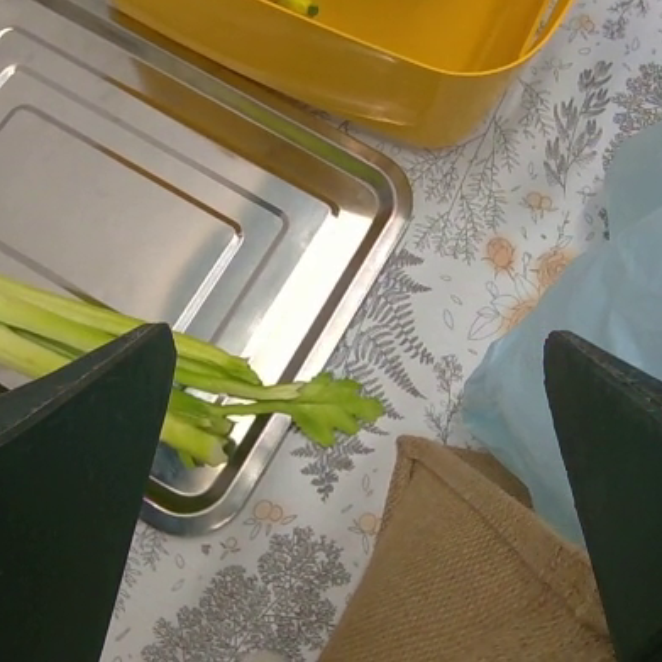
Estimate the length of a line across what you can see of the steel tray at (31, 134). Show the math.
Physical span ≈ 17.5 cm
Edges: (71, 291), (170, 45)
Apparent span = √((170 - 71)² + (291 - 45)²) = 265 px
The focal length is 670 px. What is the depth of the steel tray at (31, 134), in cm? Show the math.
Distance from the camera = focal length × physical span / apparent span = 670 × 17.5 / 265 = 44.2 cm
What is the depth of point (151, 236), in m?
0.42
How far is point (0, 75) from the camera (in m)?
0.44
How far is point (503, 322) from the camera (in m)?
0.41
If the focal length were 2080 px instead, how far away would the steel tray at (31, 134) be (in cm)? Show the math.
Distance from the camera = focal length × physical span / apparent span = 2080 × 17.5 / 265 = 137.4 cm
